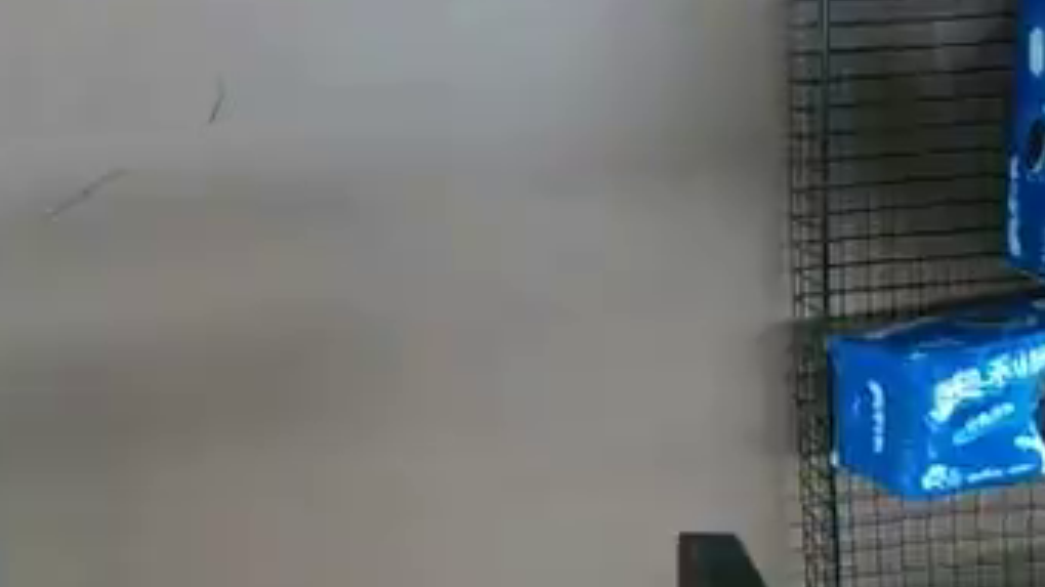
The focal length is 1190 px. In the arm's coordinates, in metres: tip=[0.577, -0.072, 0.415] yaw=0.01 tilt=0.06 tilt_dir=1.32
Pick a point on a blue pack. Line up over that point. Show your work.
Blue pack: at (1012, 388)
Where the gripper would land: (378, 199)
Gap right in the picture ≈ 0.253 m
Gap up in the picture ≈ -0.070 m
Picture right, in the arm's axes = (cos(yaw), sin(yaw)) = (cos(0.01), sin(0.01)) = (1.000, 0.010)
Picture up, in the arm's axes = (-sin(yaw), cos(yaw)) = (-0.010, 1.000)
Move = gap right × picture right + gap up × picture up = 0.253 × (1.000, 0.010) + (-0.070) × (-0.010, 1.000) = (0.254, -0.067) m
Target = tip + move = (0.577, -0.072) + (0.254, -0.067) = (0.831, -0.139) m
Length of the move = √(0.254² + (-0.067)²) = 0.263 m
Lined up before the move (within 0.02 m)? 0.263 ≥ 0.02, so no
